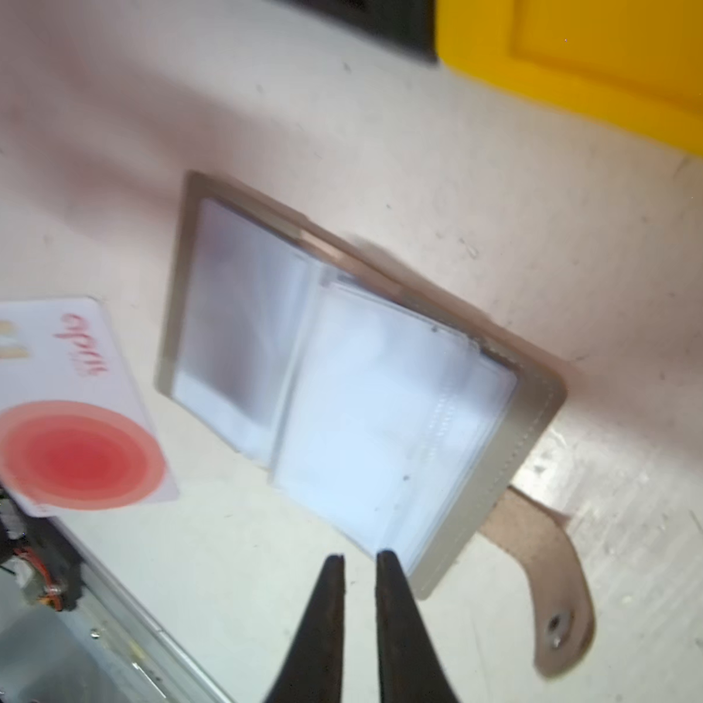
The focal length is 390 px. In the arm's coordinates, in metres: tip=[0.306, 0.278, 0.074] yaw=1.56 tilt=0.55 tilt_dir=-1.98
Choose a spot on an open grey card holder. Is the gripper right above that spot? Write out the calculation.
Open grey card holder: pixel (355, 378)
Spot straight below the gripper: (427, 471)
Gap right in the picture ≈ -0.027 m
Gap up in the picture ≈ 0.029 m
Picture right, in the arm's axes = (cos(yaw), sin(yaw)) = (cos(1.56), sin(1.56)) = (0.011, 1.000)
Picture up, in the arm's axes = (-sin(yaw), cos(yaw)) = (-1.000, 0.011)
Move = gap right × picture right + gap up × picture up = -0.027 × (0.011, 1.000) + 0.029 × (-1.000, 0.011) = (-0.029, -0.027) m
New position = tip + move = (0.306, 0.278) + (-0.029, -0.027) = (0.277, 0.251) m
Length of the move = √((-0.029)² + (-0.027)²) = 0.040 m
Lined up (within 0.02 m)? 0.040 ≥ 0.02, so no
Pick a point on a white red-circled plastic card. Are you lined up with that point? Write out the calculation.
White red-circled plastic card: pixel (75, 413)
Spot straight below the gripper: (427, 471)
Gap right in the picture ≈ -0.096 m
Gap up in the picture ≈ 0.023 m
Picture right, in the arm's axes = (cos(yaw), sin(yaw)) = (cos(1.56), sin(1.56)) = (0.011, 1.000)
Picture up, in the arm's axes = (-sin(yaw), cos(yaw)) = (-1.000, 0.011)
Move = gap right × picture right + gap up × picture up = -0.096 × (0.011, 1.000) + 0.023 × (-1.000, 0.011) = (-0.024, -0.096) m
New position = tip + move = (0.306, 0.278) + (-0.024, -0.096) = (0.282, 0.182) m
Length of the move = √((-0.024)² + (-0.096)²) = 0.099 m
Lined up (within 0.02 m)? 0.099 ≥ 0.02, so no
